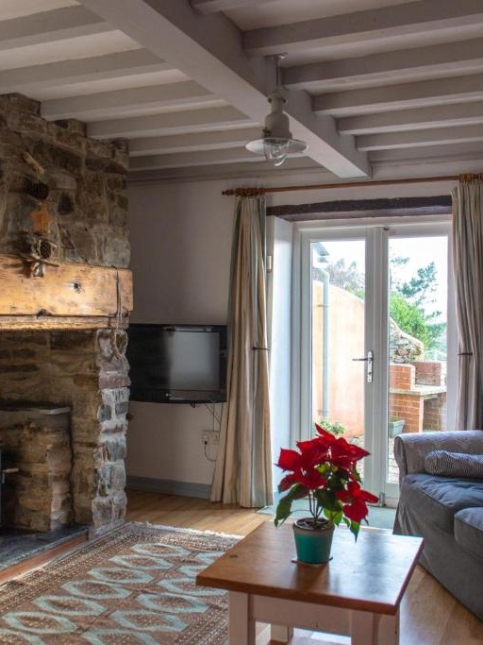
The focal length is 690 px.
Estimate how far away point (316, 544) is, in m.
2.451
